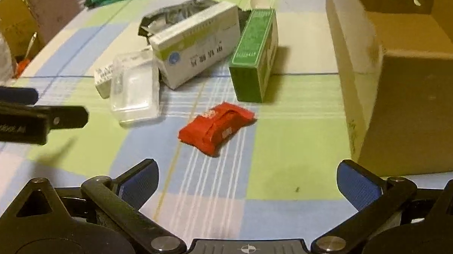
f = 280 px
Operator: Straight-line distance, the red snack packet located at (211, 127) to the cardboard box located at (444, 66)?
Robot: About 206 mm, straight-line.
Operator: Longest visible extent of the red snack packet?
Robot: It measures roughly 62 mm.
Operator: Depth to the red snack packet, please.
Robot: Around 269 mm.
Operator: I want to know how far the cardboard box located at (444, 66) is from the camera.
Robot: Close to 141 mm.
